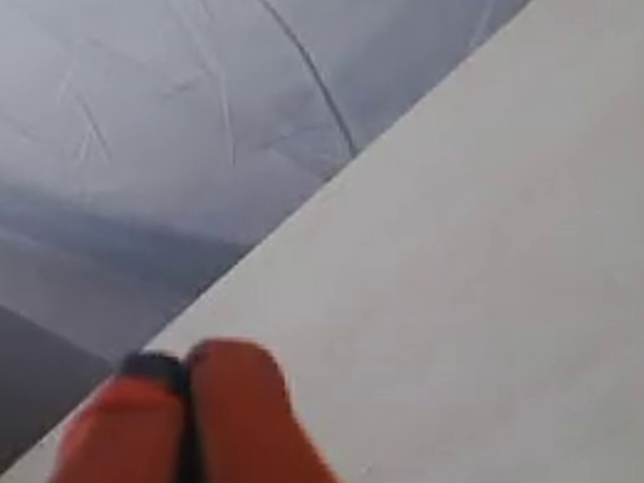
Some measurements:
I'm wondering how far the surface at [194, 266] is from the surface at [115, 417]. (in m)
1.013

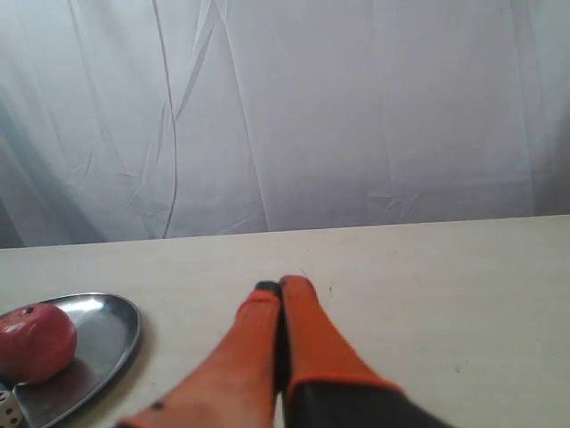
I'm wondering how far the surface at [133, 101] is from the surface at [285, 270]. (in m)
0.472

